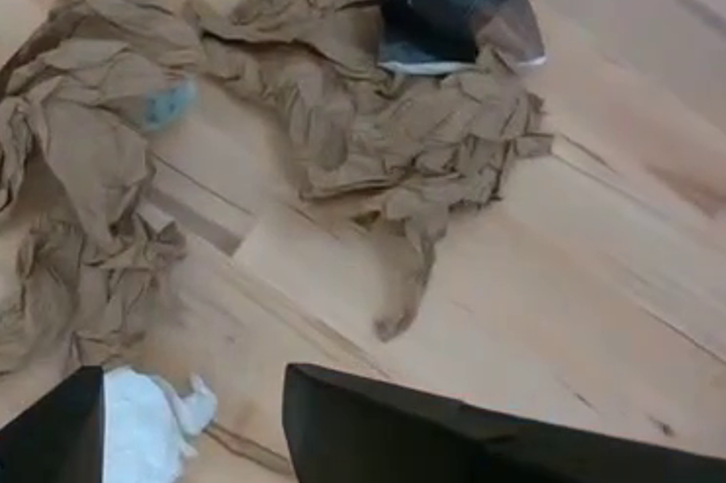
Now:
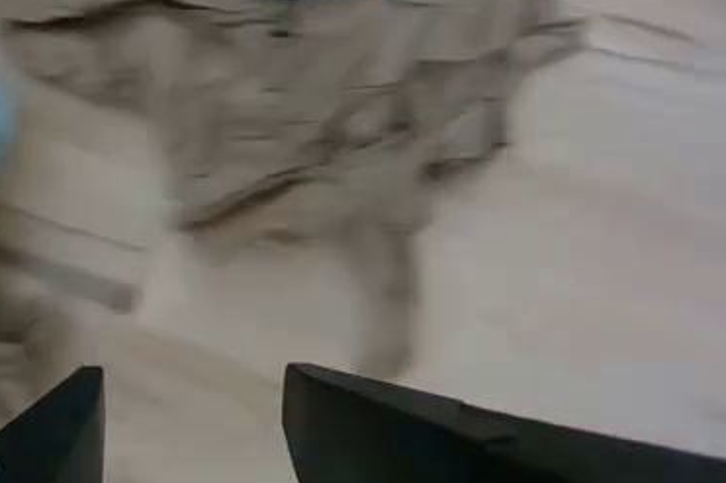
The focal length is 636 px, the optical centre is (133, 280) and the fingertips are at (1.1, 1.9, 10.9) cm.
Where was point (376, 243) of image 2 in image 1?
[417, 242]
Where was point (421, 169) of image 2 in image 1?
[456, 200]
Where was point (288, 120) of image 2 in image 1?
[381, 149]
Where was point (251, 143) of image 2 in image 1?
[360, 157]
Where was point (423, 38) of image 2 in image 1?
[475, 121]
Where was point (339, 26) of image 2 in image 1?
[429, 99]
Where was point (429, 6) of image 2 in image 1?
[481, 103]
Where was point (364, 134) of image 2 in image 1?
[431, 169]
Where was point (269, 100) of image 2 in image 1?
[375, 133]
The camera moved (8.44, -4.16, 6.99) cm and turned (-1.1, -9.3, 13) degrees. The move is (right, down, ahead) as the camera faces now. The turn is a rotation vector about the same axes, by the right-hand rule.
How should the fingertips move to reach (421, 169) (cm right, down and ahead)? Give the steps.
In image 1: (456, 200)
Lens distortion: small
With the camera's turn undone = (456, 200) rotated by (1.1, 9.3, -13) degrees = (568, 88)
Shift in x = 568 - 421 = 147 px
Pixels from centre = 568 - 133 = 435 px
Depth = (focal length × move right - pixels from centre × move ahead) / shift = (636 × 8.44 - 435 × 6.99) / 147 = (5367.84 - 3040.65) / 147 = 2327.19 / 147 = 15.8 cm
Right of the camera = (x - centre x) × depth / focal length = (421 - 133) × 15.8 / 636 = 7.2 cm
Down from the camera = (y - centre y) × depth / focal length = (169 - 280) × 15.8 / 636 = -2.8 cm
From the fingertips = (right, down, depth) - fingertips = (7.2, -2.8, 15.8) - (1.1, 1.9, 10.9) = (6.1, -4.7, 4.9) cm
Would closing now pinch that exact spot? no
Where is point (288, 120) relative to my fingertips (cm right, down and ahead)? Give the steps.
In image 1: (381, 149)
Lens distortion: small
With the camera's turn undone = (381, 149) rotated by (1.1, 9.3, -13) degrees = (468, 56)
Shift in x = 468 - 288 = 180 px
Pixels from centre = 468 - 133 = 335 px
Depth = (focal length × move right - pixels from centre × move ahead) / shift = (636 × 8.44 - 335 × 6.99) / 180 = (5367.84 - 2341.65) / 180 = 3026.19 / 180 = 16.8 cm
Right of the camera = (x - centre x) × depth / focal length = (288 - 133) × 16.8 / 636 = 4.1 cm
Down from the camera = (y - centre y) × depth / focal length = (120 - 280) × 16.8 / 636 = -4.2 cm
From the fingertips = (right, down, depth) - fingertips = (4.1, -4.2, 16.8) - (1.1, 1.9, 10.9) = (3.0, -6.1, 5.9) cm
Would closing now pinch that exact spot? no
